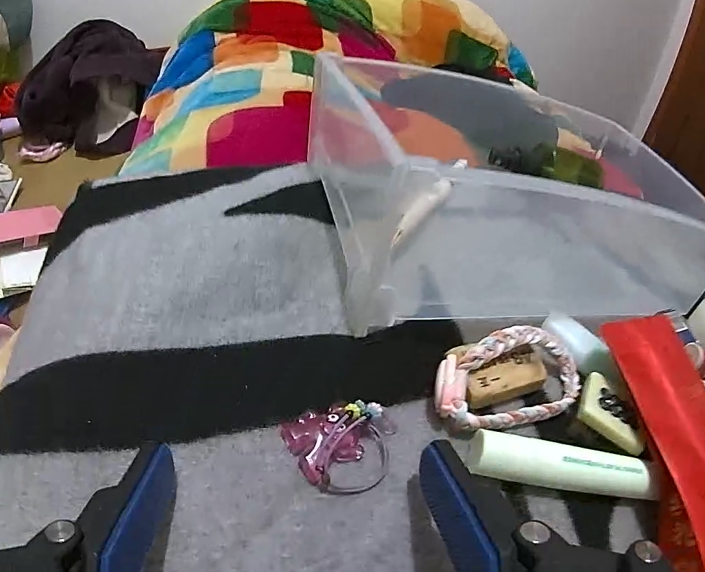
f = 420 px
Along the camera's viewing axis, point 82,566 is 5.3 cm out.
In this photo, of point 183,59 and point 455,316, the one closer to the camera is point 455,316.
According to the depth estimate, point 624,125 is 202.2 cm from the camera.
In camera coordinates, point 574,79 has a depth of 179.4 cm.
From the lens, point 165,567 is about 8.9 cm away.
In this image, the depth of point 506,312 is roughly 18.6 cm.
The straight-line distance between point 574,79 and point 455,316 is 226.4 cm.
